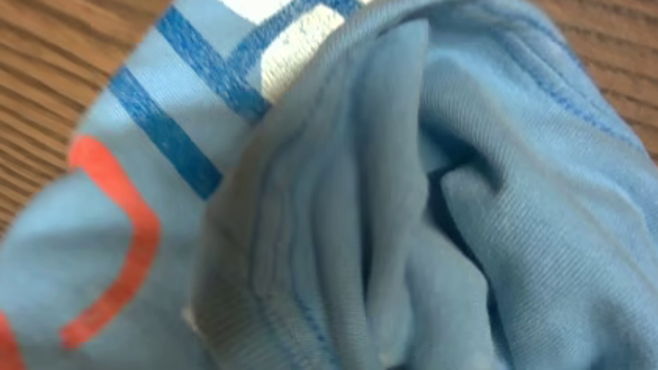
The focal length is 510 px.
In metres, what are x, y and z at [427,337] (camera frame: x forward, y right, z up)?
(0.103, 0.020, -0.031)

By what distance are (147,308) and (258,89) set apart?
6.1 centimetres

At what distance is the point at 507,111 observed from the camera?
12.6 cm

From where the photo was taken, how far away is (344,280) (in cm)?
10.4

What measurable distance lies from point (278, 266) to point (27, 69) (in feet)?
0.348

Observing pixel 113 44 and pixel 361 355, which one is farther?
pixel 113 44

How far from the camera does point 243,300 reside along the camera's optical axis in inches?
4.19

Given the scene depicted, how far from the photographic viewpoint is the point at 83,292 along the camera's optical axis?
120 millimetres

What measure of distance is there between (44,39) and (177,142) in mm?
65

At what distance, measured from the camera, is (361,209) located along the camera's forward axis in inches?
4.30

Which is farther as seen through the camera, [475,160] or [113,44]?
[113,44]

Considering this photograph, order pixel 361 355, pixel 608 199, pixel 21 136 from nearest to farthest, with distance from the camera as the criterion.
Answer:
pixel 361 355, pixel 608 199, pixel 21 136

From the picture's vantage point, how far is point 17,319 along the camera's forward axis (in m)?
0.118

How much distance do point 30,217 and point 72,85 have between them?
0.046m

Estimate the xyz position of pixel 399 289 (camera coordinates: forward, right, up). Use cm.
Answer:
(10.6, 1.4, -2.2)

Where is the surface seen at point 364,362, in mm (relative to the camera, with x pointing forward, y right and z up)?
(98, 7, -35)

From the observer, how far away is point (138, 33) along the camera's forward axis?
15.3cm

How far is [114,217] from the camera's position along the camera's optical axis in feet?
0.406

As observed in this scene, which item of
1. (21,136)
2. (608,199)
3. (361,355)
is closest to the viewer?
(361,355)

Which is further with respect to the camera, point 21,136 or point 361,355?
point 21,136

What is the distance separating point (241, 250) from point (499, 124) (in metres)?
0.062

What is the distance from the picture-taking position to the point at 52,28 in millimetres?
150

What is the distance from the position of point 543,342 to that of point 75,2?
15.6 cm
